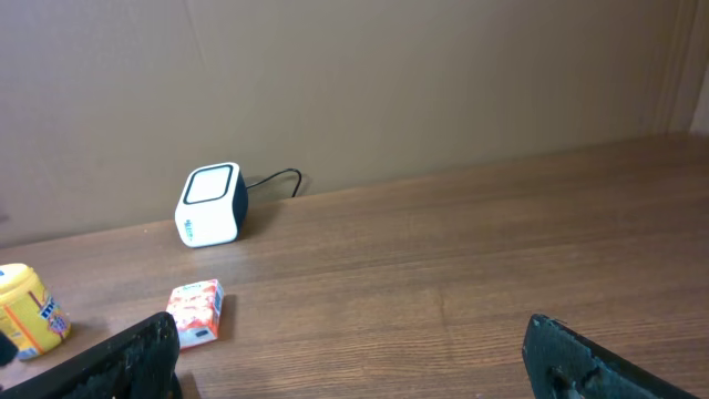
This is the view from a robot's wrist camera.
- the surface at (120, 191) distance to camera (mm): 663
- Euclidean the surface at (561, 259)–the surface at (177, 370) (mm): 396
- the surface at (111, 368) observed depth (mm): 69
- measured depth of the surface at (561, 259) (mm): 373
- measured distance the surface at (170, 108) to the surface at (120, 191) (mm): 200
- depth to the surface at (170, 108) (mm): 594
